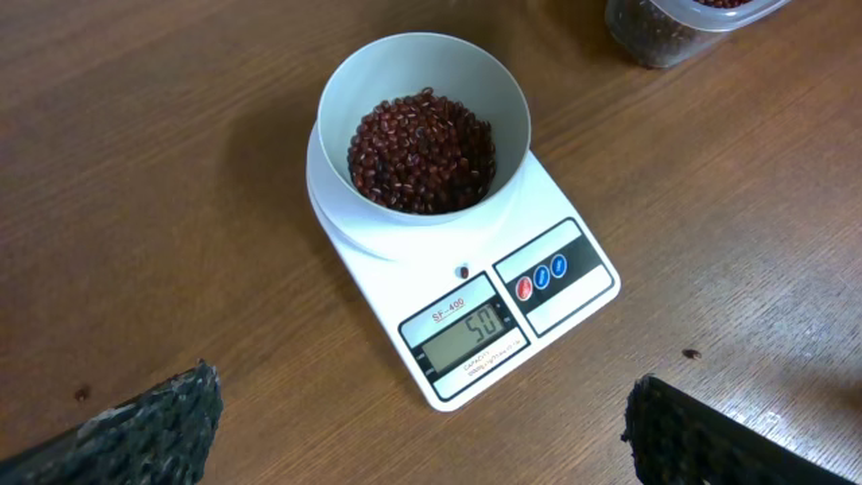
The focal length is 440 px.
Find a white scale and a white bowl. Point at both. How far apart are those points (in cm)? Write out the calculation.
White scale: pixel (468, 325), depth ≈ 27.7 cm
White bowl: pixel (406, 62), depth ≈ 27.5 cm
Difference in the image plane ≈ 17.0 cm
Depth difference = 27.7 − 27.5 = 0.2 cm
Straight-line distance = √(difference in the image plane² + depth difference²) = √(17.0² + 0.2²) = 17.0 cm
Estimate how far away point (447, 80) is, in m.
0.285
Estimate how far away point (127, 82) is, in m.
0.340
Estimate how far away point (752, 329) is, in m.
0.308
